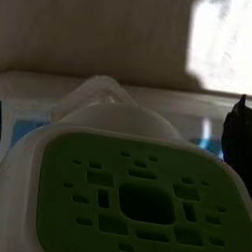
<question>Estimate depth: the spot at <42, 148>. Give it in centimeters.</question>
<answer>It's 9.5 centimeters away.</answer>
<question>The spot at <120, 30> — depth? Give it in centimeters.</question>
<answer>It's about 20.5 centimeters away.</answer>
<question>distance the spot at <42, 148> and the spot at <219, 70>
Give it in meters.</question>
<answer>It comes to 0.140 meters.</answer>
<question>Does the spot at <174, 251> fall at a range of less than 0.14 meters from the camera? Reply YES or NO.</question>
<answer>YES</answer>
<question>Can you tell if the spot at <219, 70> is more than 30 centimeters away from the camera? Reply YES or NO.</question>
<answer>NO</answer>
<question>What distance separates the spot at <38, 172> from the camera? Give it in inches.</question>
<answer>Roughly 3.5 inches.</answer>
